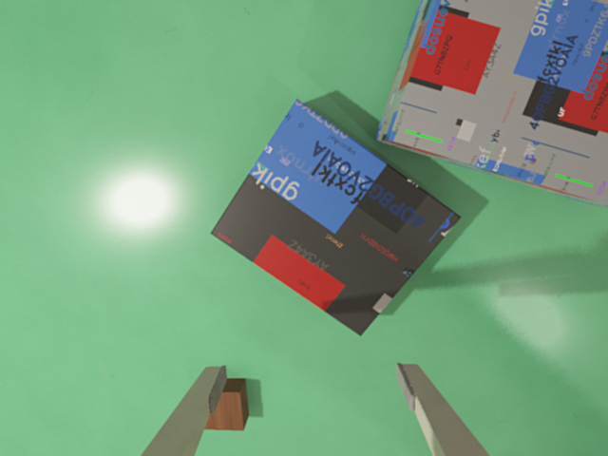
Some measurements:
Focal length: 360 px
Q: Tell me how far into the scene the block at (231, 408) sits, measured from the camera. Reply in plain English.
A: The camera is separated from the block at (231, 408) by 24.3cm.
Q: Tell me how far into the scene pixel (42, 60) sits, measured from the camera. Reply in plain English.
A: The camera is separated from pixel (42, 60) by 21.6cm.
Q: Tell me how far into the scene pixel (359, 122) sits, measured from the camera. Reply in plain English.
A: The camera is separated from pixel (359, 122) by 20.8cm.
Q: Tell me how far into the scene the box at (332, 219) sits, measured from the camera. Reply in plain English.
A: The camera is separated from the box at (332, 219) by 19.5cm.
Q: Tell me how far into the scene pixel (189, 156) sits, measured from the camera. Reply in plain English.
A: The camera is separated from pixel (189, 156) by 22.1cm.
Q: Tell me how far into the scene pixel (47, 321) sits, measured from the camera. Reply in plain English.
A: The camera is separated from pixel (47, 321) by 25.9cm.
